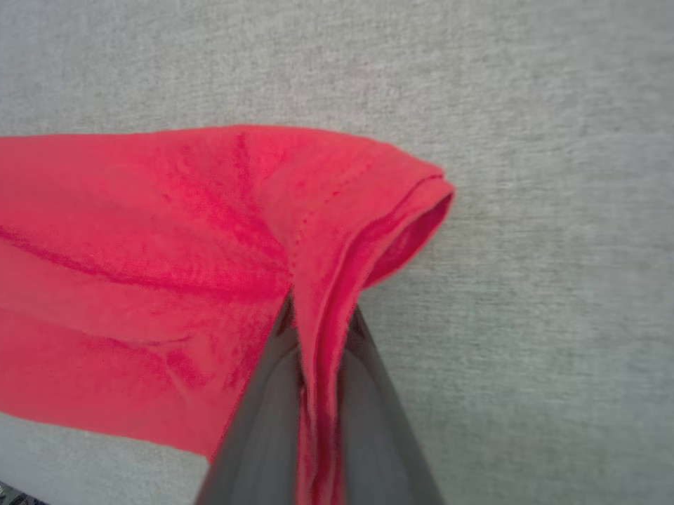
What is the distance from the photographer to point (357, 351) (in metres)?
0.076

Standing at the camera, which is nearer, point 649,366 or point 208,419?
point 649,366

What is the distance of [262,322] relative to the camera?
4.53 inches

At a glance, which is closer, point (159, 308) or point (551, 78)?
point (551, 78)

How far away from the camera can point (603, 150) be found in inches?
3.79

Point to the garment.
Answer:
(138, 232)

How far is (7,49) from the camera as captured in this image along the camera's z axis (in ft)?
0.500

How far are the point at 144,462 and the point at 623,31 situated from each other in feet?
0.740

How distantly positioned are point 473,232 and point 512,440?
2.45 inches

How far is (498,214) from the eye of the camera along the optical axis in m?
0.102

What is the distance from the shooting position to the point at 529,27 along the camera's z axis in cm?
10.1

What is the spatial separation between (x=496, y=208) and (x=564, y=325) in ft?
0.121

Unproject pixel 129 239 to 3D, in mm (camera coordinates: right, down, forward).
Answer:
(-80, -5, 127)

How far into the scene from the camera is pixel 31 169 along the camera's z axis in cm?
13.8

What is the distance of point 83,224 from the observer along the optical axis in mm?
132

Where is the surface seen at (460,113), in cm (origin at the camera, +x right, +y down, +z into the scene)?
(3.6, -4.1, 10.4)

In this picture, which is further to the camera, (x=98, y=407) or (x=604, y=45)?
(x=98, y=407)

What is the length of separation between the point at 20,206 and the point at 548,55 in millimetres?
211
